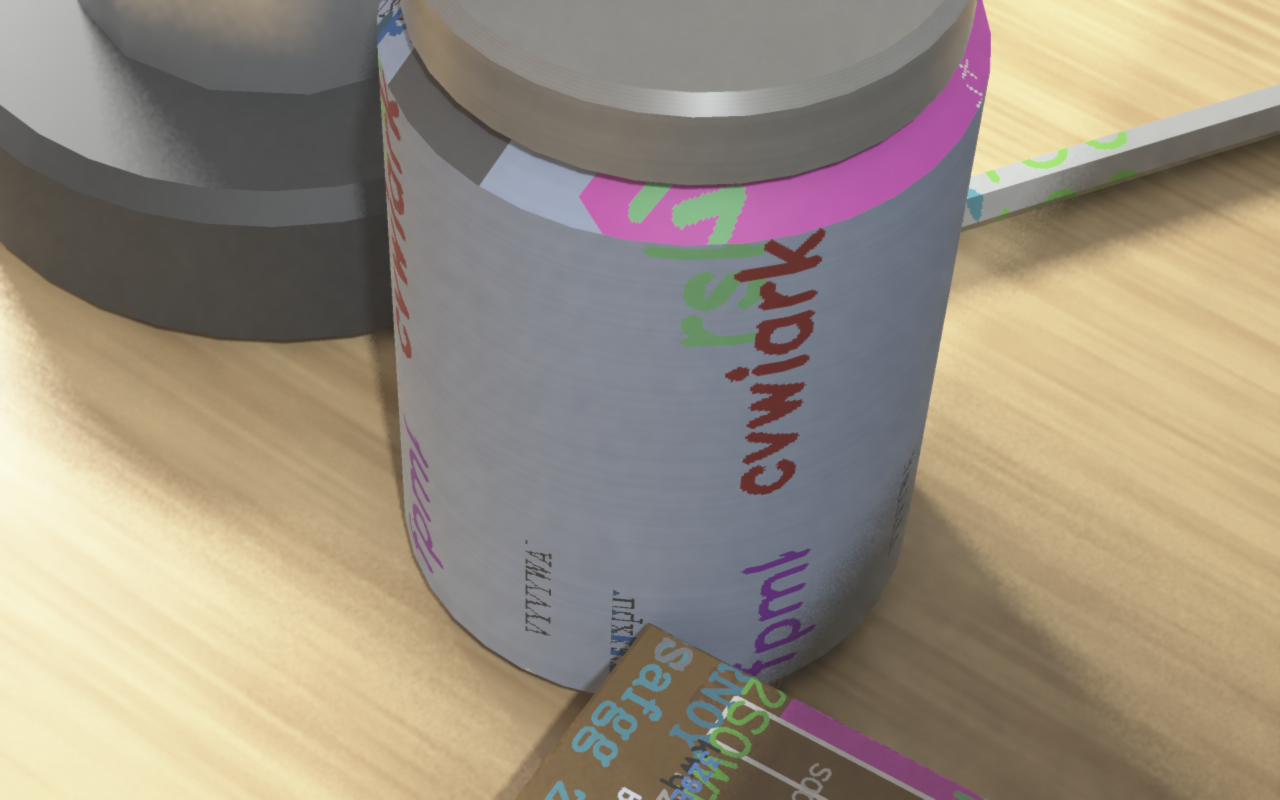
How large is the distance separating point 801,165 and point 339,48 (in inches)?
5.32

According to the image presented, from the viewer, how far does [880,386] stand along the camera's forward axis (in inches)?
13.61

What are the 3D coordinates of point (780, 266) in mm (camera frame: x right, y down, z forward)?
(17, -16, 314)

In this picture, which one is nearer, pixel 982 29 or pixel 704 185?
pixel 704 185

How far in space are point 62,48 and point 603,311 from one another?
151 mm

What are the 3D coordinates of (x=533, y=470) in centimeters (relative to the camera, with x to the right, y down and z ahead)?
(-1.4, 1.0, 34.9)

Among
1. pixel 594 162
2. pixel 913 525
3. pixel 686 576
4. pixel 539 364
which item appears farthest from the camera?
pixel 913 525

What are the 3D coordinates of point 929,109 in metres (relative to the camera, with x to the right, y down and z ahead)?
(0.036, -0.036, 0.319)

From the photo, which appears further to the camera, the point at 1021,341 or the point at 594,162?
the point at 1021,341

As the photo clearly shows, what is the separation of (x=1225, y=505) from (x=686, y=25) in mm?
158

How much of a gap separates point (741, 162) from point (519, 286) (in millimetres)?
36

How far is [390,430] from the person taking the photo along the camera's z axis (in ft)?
1.39

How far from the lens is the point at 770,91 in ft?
0.98

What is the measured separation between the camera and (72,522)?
0.41 meters

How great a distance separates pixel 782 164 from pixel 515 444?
0.06m

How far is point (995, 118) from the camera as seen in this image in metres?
0.48

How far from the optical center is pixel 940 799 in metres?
0.35

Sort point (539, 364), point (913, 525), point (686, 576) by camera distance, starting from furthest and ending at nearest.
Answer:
point (913, 525)
point (686, 576)
point (539, 364)

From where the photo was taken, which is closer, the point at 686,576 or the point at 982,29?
the point at 982,29

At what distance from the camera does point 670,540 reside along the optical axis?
35.3 cm

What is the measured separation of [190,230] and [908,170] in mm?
141

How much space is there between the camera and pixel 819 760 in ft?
1.15

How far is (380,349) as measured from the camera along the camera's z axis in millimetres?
434
